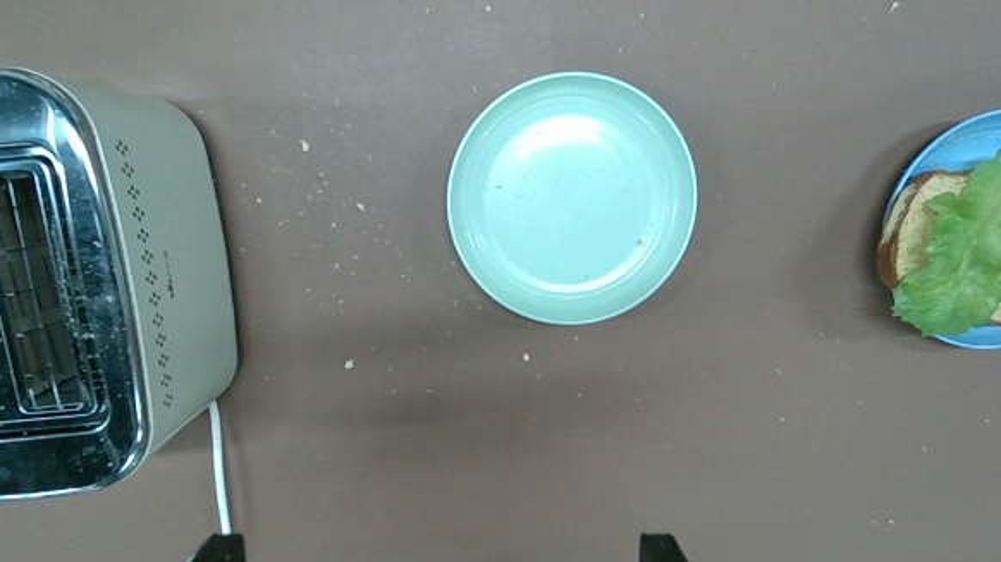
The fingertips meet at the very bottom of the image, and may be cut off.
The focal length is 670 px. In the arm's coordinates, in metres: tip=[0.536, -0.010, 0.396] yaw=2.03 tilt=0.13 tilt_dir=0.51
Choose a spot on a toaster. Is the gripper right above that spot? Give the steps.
Toaster: pixel (74, 189)
Spot straight below the gripper: (470, 272)
Gap right in the image ≈ -0.211 m
Gap up in the image ≈ 0.080 m
Image right, in the arm's axes = (cos(yaw), sin(yaw)) = (cos(2.03), sin(2.03)) = (-0.443, 0.896)
Image up, in the arm's axes = (-sin(yaw), cos(yaw)) = (-0.896, -0.443)
Move = gap right · image right + gap up · image up = -0.211 · (-0.443, 0.896) + 0.080 · (-0.896, -0.443) = (0.022, -0.224) m
New position = tip + move = (0.536, -0.010) + (0.022, -0.224) = (0.558, -0.234) m
Length of the move = √(0.022² + (-0.224)²) = 0.225 m
Lined up (within 0.02 m)? 0.225 ≥ 0.02, so no
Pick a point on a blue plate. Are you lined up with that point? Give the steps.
Blue plate: pixel (571, 189)
Spot straight below the gripper: (470, 272)
Gap right in the image ≈ 0.083 m
Gap up in the image ≈ 0.064 m
Image right, in the arm's axes = (cos(yaw), sin(yaw)) = (cos(2.03), sin(2.03)) = (-0.443, 0.896)
Image up, in the arm's axes = (-sin(yaw), cos(yaw)) = (-0.896, -0.443)
Move = gap right · image right + gap up · image up = 0.083 · (-0.443, 0.896) + 0.064 · (-0.896, -0.443) = (-0.094, 0.046) m
New position = tip + move = (0.536, -0.010) + (-0.094, 0.046) = (0.442, 0.036) m
Length of the move = √((-0.094)² + 0.046²) = 0.105 m
Lined up (within 0.02 m)? 0.105 ≥ 0.02, so no
